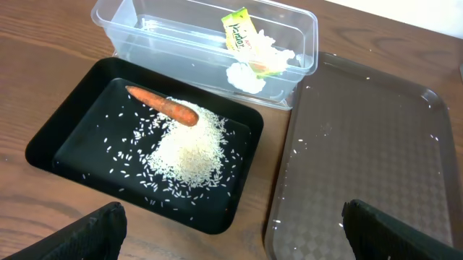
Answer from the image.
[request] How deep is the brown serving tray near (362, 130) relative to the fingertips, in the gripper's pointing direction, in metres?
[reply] I'd say 0.306 m.
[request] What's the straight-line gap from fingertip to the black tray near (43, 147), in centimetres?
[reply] 32.9 cm in a straight line.
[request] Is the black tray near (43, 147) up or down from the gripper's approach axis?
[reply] It's down in the gripper's frame.
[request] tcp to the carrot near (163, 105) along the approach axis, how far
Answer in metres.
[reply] Approx. 0.265 m.
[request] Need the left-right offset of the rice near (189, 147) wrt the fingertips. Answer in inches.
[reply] Maybe 2.6 in to the left.
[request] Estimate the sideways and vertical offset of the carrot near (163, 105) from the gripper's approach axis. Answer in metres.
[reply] It's 0.106 m to the left and 0.051 m down in the gripper's frame.
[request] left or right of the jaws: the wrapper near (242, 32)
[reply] The answer is right.
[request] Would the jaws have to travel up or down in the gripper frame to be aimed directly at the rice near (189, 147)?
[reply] To aim directly at the rice near (189, 147), the end effector must shift, in its own frame, down.
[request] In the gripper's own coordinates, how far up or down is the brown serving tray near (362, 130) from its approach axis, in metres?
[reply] Shift 0.111 m down.
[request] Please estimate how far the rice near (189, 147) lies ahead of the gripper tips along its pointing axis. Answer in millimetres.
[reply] 237 mm along the approach axis.
